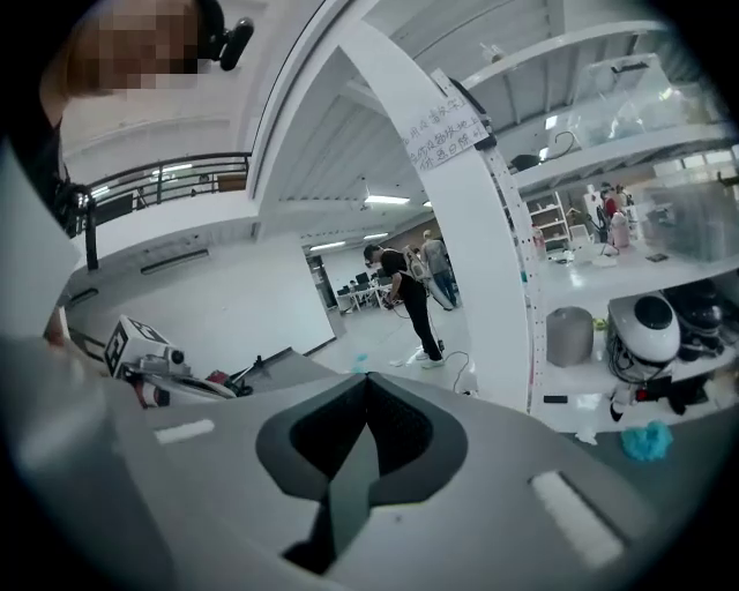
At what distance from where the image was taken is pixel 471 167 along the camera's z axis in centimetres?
44.3

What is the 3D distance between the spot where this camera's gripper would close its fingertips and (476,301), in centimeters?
60.6

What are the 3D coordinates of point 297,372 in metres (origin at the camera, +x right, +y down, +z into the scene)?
(-1.123, 1.267, 2.443)

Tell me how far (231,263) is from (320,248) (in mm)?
2339

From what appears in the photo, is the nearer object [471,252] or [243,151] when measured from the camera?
[471,252]

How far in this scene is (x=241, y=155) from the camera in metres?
2.273

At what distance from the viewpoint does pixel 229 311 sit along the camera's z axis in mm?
2973

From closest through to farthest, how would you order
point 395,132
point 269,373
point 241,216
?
point 395,132
point 241,216
point 269,373

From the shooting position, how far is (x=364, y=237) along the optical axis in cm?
499.8

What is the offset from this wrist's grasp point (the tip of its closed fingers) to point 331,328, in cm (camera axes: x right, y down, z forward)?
(-97.2, 92.5, 428.0)

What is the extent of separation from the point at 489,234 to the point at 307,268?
409.4cm

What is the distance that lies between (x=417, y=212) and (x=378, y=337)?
12.135 ft

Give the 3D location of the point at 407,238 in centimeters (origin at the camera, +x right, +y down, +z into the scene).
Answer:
(114.5, -161.4, 519.8)

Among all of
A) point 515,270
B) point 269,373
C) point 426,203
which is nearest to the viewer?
point 515,270

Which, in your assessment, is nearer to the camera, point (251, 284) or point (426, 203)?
point (251, 284)

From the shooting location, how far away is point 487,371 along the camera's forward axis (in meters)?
0.589

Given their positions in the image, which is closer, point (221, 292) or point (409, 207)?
point (221, 292)

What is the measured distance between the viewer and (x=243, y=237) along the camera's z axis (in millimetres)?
3218

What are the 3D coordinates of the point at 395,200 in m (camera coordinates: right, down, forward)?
(0.536, -1.896, 3.401)

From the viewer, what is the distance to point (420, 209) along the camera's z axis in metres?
4.657

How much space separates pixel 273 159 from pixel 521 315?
7.494 ft

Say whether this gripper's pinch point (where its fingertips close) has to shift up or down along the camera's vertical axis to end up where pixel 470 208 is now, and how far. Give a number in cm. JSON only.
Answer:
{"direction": "up", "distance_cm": 32.1}

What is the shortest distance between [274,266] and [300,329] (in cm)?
157.3

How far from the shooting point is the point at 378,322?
181.93 inches

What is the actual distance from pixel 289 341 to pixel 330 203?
3.102 meters

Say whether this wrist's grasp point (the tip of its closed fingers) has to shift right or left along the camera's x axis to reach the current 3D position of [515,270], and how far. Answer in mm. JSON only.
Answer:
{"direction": "right", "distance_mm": 467}

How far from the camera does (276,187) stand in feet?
6.115
